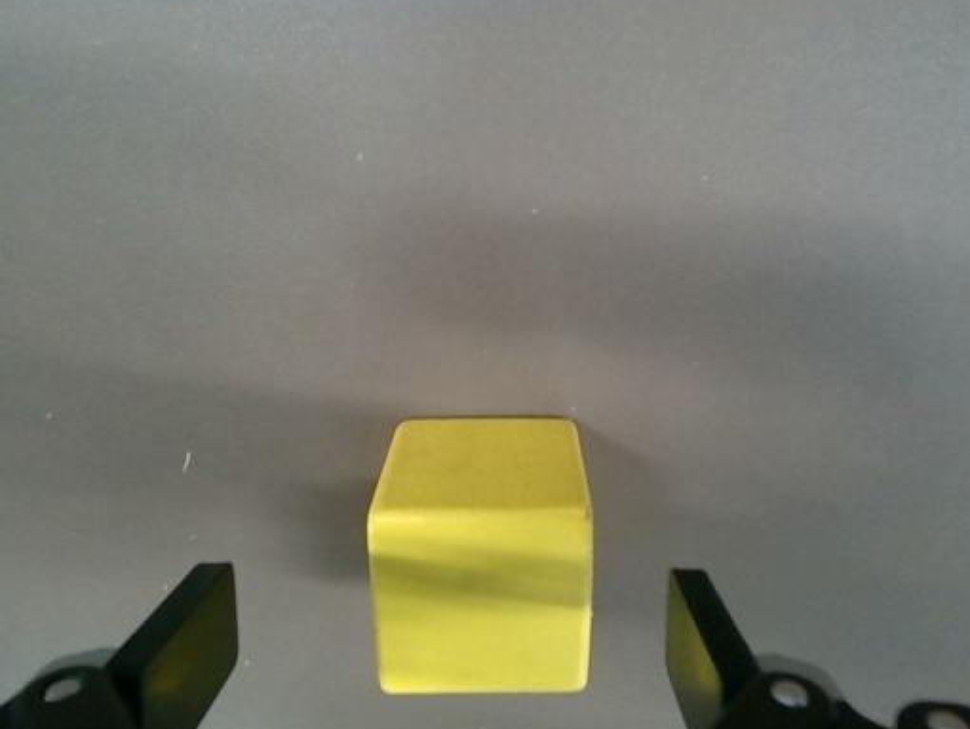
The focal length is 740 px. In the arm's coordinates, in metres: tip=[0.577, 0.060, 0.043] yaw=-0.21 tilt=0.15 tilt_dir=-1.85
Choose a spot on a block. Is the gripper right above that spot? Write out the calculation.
Block: at (482, 552)
Going straight down, the gripper lands at: (458, 586)
Gap right in the picture ≈ 0.005 m
Gap up in the picture ≈ 0.008 m
Picture right, in the arm's axes = (cos(yaw), sin(yaw)) = (cos(-0.21), sin(-0.21)) = (0.978, -0.208)
Picture up, in the arm's axes = (-sin(yaw), cos(yaw)) = (0.208, 0.978)
Move = gap right · picture right + gap up · picture up = 0.005 · (0.978, -0.208) + 0.008 · (0.208, 0.978) = (0.007, 0.007) m
Target = tip + move = (0.577, 0.060) + (0.007, 0.007) = (0.584, 0.067) m
Length of the move = √(0.007² + 0.007²) = 0.010 m
Lined up (within 0.02 m)? 0.010 < 0.02, so yes
